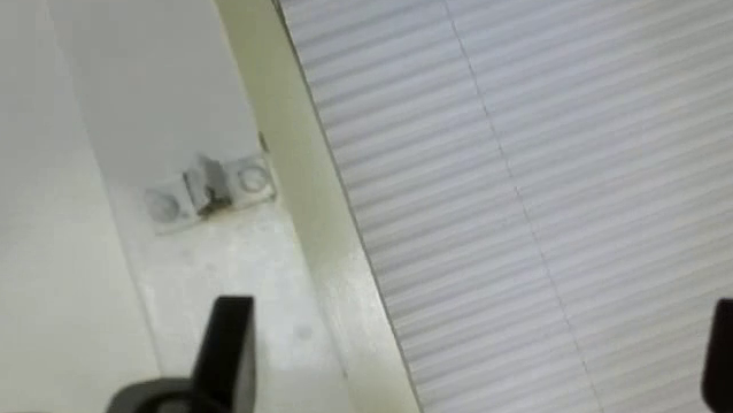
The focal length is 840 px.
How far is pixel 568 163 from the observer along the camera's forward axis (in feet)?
2.481

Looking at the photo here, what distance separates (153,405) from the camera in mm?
112

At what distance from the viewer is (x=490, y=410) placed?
715 millimetres

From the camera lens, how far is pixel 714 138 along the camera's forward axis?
2.518 feet

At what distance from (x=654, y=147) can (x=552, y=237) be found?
12.3 cm

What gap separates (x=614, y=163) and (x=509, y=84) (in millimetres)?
115

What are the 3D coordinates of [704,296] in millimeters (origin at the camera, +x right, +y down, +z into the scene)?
(289, 78, 740)

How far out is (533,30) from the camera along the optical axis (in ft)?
2.552

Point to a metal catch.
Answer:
[208,186]

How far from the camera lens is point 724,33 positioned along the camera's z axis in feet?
2.582

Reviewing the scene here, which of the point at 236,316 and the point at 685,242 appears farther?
the point at 685,242

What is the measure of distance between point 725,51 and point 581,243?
0.222 m

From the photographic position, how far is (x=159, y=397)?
0.374 ft

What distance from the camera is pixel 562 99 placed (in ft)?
2.516

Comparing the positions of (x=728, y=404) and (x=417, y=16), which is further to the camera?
(x=417, y=16)

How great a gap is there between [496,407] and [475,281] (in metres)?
0.108

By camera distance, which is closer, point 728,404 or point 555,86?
point 728,404

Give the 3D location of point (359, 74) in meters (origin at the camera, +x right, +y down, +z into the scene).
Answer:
(-0.008, -0.119, 0.765)
